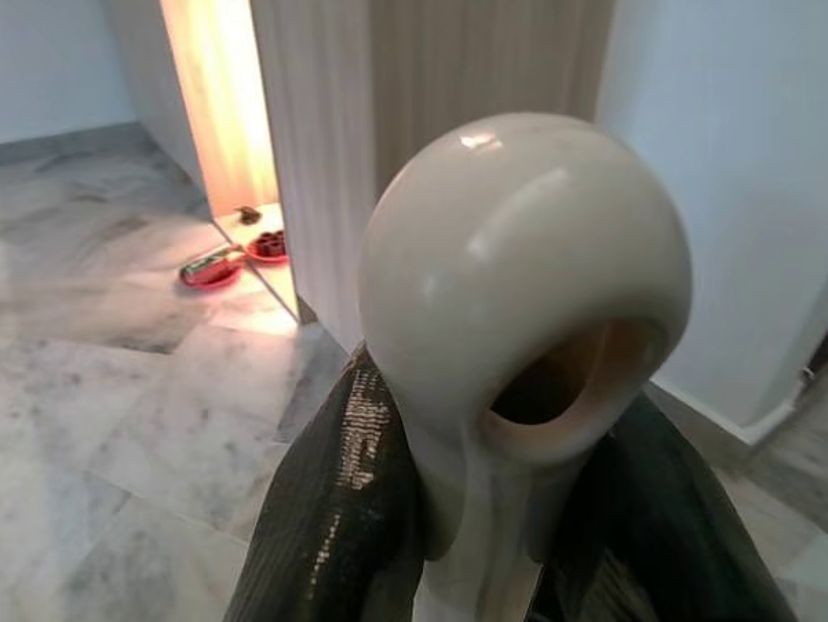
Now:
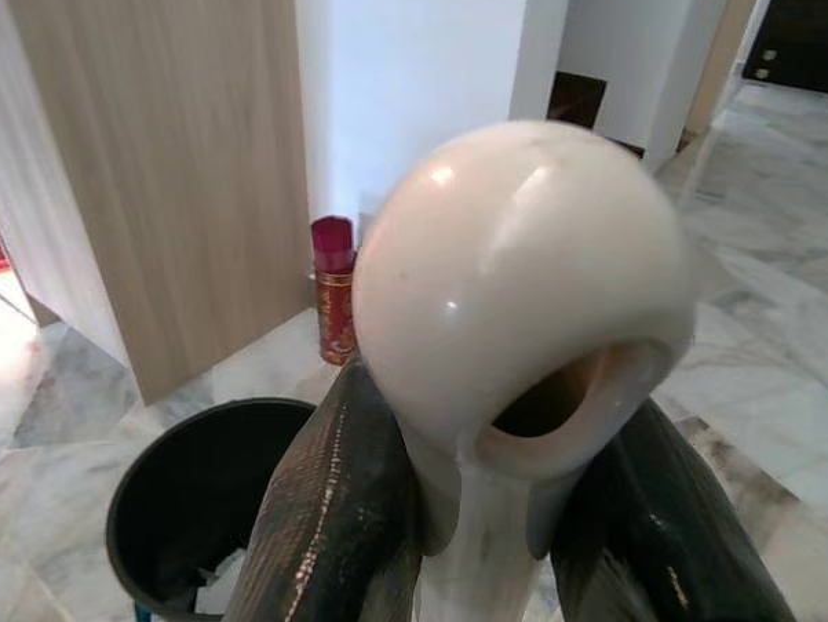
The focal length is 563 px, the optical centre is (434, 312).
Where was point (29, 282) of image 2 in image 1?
[301, 281]
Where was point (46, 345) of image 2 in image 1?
[304, 344]
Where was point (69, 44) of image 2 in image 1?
[406, 76]
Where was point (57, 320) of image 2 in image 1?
[314, 320]
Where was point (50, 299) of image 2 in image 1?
[315, 300]
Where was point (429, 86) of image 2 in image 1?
[769, 130]
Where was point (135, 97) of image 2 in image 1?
[448, 127]
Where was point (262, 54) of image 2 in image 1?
[569, 84]
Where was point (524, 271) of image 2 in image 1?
moved
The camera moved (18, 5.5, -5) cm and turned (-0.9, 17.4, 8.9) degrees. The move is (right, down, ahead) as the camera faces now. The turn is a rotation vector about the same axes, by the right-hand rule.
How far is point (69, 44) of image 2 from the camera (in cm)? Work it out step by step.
Match in image 1: (406, 76)
Lens distortion: small
With the camera's turn undone = (406, 76) rotated by (0.9, -17.4, -8.9) degrees = (185, 69)
Shift in x = 185 - 69 = 116 px
Pixels from centre = 185 - 434 = -249 px
Depth = (focal length * move right - pixels from centre * move ahead) / shift = (563 * 18 - (-249) * (-5)) / 116 = (10134 - 1245) / 116 = 8889 / 116 = 76.6 cm
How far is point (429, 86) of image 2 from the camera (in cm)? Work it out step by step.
Match in image 1: (769, 130)
Lens distortion: small
With the camera's turn undone = (769, 130) rotated by (0.9, -17.4, -8.9) degrees = (541, 109)
Shift in x = 541 - 429 = 112 px
Pixels from centre = 541 - 434 = 107 px
Depth = (focal length * move right - pixels from centre * move ahead) / shift = (563 * 18 - 107 * (-5)) / 112 = (10134 - (-535)) / 112 = 10669 / 112 = 95.3 cm
